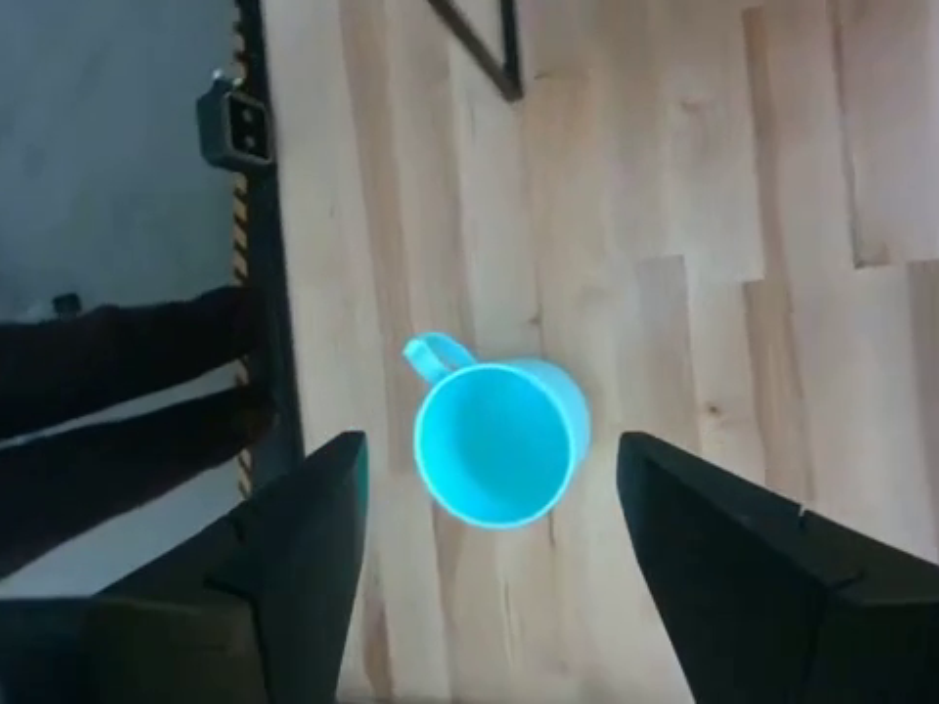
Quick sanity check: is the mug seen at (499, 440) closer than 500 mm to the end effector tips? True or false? True.
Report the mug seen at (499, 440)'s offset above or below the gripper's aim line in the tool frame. 143 mm down.
